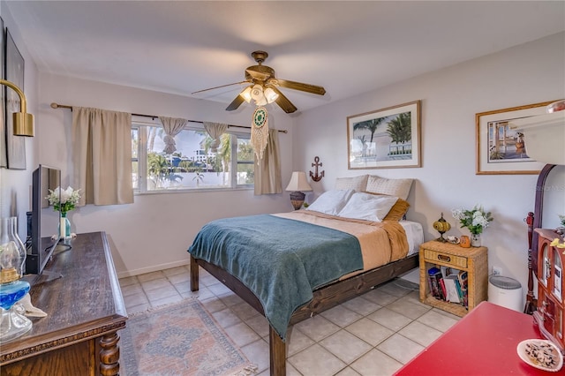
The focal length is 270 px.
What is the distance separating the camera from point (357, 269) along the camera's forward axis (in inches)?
89.9

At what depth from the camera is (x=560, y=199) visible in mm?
2248

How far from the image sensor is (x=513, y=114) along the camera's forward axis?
8.16 ft

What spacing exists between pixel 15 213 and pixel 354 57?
3.11 metres

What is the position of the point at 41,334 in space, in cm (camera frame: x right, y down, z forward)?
(-80, 48, 88)

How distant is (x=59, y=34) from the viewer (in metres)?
2.24

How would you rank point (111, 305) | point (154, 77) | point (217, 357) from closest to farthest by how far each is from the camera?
point (111, 305) < point (217, 357) < point (154, 77)

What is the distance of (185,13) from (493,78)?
2.87 metres

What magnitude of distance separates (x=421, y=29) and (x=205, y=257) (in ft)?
9.35

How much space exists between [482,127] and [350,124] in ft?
5.58

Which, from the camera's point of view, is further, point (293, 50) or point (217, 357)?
point (293, 50)

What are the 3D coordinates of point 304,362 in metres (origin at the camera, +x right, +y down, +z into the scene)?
(0.16, 1.26, 1.92)

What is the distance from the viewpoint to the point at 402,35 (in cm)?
227

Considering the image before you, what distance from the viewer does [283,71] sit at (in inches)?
118

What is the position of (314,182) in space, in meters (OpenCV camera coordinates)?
(0.57, -0.10, 4.73)

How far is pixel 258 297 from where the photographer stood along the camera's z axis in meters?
1.90

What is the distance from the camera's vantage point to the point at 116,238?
3.45 metres

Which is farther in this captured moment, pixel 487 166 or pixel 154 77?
pixel 154 77

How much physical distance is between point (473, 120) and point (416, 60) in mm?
862

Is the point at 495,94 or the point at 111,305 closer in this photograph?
the point at 111,305

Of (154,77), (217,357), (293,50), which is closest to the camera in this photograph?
(217,357)

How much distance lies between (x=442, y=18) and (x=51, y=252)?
3.20m

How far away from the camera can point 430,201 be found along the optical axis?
124 inches
